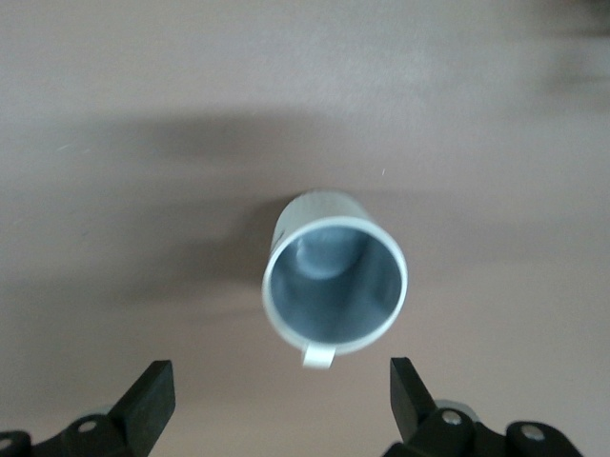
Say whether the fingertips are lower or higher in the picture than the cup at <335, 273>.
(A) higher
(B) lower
B
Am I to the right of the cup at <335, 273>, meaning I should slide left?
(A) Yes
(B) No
B
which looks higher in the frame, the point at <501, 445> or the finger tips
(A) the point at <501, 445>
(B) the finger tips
B
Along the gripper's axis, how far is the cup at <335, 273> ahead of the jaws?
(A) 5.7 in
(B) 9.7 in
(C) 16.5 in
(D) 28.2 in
A
